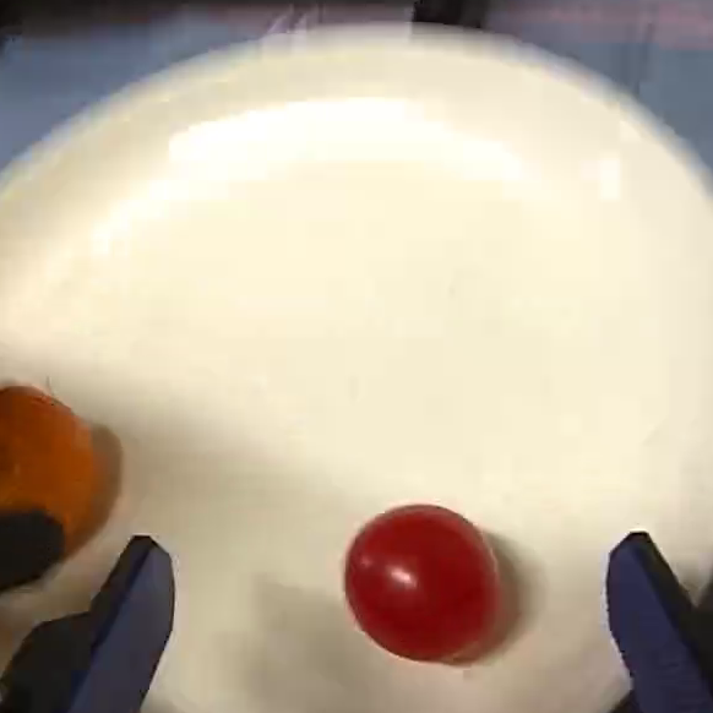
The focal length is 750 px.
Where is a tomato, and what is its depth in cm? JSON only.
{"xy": [420, 578], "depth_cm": 13.8}
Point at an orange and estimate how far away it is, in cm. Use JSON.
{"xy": [12, 445], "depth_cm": 17.3}
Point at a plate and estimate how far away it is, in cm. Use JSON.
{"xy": [339, 275], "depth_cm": 22.4}
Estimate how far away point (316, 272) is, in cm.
22.7
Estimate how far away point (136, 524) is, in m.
0.188
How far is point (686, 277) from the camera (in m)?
0.173
